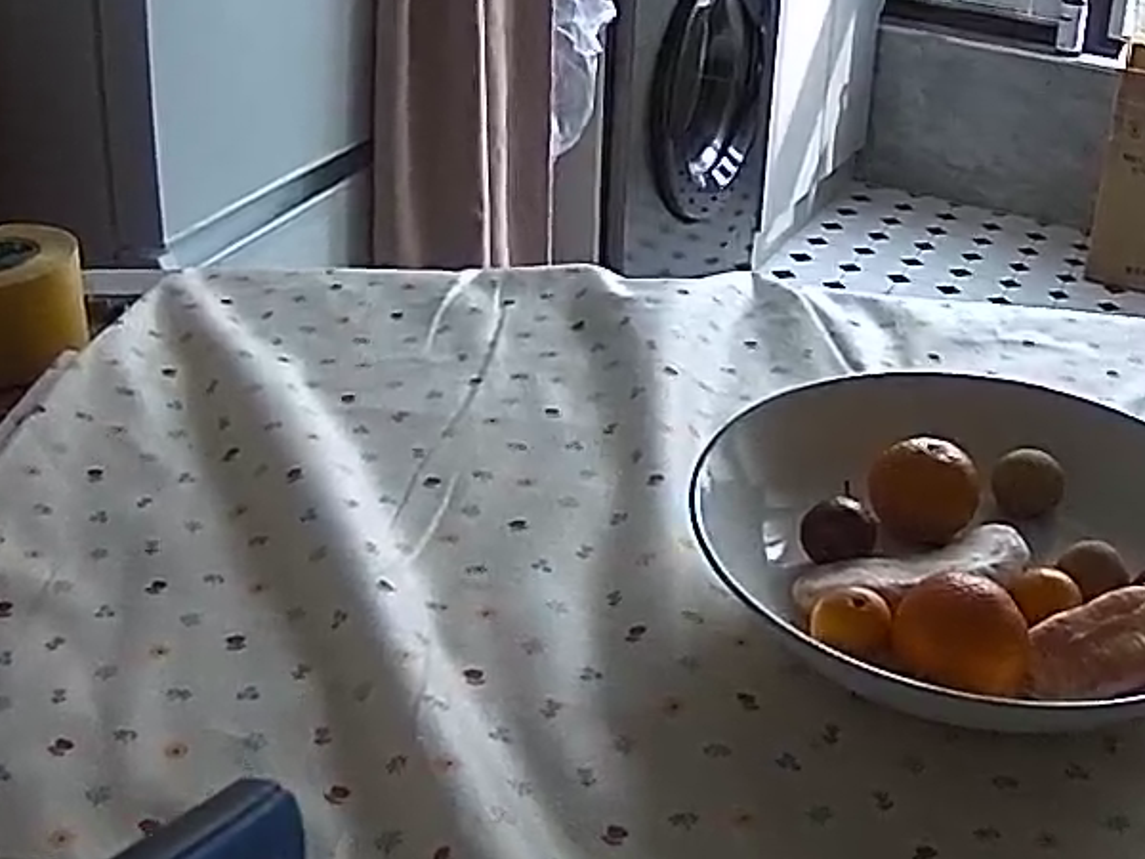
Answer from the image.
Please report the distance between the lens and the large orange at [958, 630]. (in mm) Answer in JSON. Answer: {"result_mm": 413}
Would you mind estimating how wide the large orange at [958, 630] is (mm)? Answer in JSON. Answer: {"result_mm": 40}
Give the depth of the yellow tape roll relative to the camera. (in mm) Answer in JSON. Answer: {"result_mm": 552}
